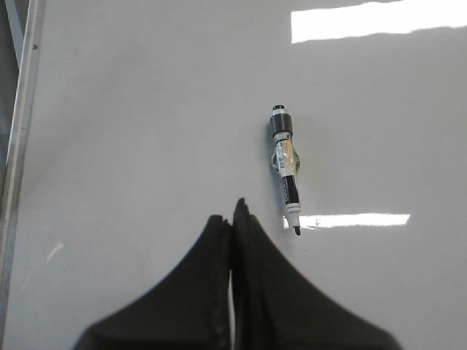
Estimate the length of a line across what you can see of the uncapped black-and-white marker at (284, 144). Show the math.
True size: about 11.2 cm
Endpoints: (284, 106), (286, 212)
Size in pixels = sqrt((286 - 284)^2 + (212 - 106)^2) = 106 px
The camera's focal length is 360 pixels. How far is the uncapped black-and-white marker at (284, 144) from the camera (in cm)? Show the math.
Depth = focal length * true size / size in pixels = 360 * 11.2 / 106 = 38.0 cm
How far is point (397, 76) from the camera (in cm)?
40.6
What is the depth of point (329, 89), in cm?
40.8
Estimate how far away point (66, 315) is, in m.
0.365
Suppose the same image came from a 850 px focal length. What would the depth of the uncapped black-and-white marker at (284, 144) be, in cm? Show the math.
Depth = focal length * true size / size in pixels = 850 * 11.2 / 106 = 89.8 cm
